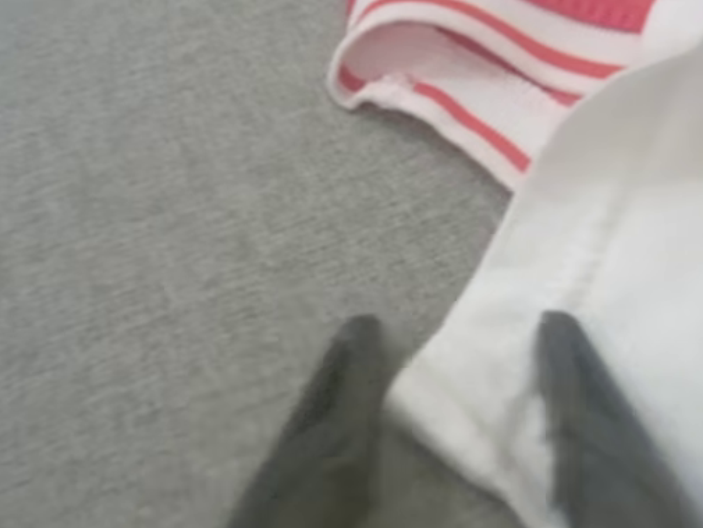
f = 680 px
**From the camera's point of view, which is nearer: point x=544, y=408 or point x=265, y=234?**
Point x=544, y=408.

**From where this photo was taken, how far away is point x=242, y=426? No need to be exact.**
10 cm.

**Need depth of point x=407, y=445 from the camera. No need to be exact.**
10 cm.

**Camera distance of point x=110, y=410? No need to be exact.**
11 cm.

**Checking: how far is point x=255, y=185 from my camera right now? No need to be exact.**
13 cm.

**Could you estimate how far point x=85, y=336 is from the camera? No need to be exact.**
12 cm.

